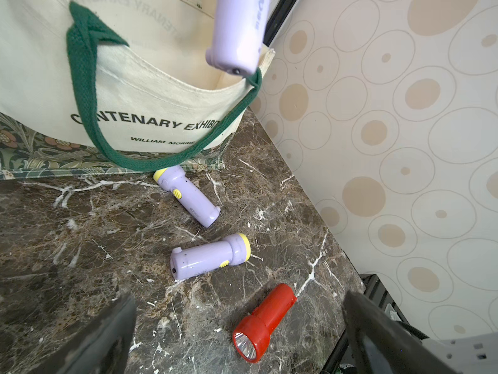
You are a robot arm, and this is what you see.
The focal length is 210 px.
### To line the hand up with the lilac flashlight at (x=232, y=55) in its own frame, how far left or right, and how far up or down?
Left 0.5 cm, then up 10.0 cm

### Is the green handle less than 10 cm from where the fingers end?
No

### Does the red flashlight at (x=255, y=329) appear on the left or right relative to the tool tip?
right

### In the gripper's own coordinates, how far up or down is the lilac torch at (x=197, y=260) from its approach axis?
Down 12.6 cm

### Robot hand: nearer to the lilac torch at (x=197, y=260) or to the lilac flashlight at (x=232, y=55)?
lilac flashlight

